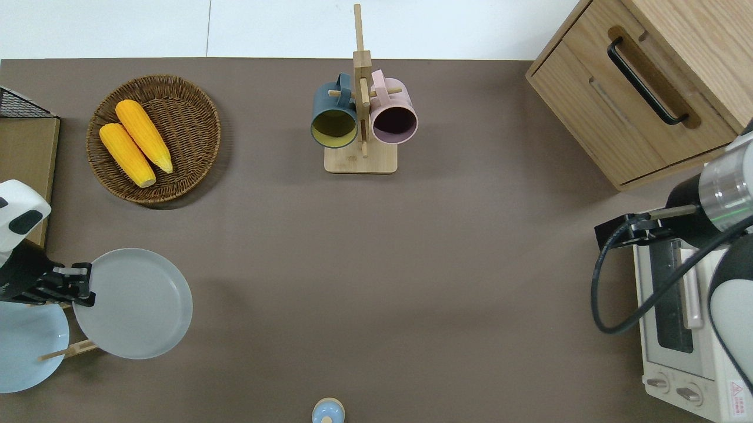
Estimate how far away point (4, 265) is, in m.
0.46
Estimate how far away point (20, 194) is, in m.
0.47
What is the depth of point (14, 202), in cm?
45.6
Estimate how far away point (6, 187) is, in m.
0.47
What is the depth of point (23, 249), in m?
0.48
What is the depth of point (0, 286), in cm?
46.6
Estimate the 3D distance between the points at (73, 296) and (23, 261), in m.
0.11
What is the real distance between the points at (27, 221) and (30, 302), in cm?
17.4
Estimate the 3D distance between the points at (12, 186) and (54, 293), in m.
0.15
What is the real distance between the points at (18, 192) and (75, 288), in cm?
17.0
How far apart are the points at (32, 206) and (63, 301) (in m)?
0.19
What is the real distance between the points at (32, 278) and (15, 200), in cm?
9.9
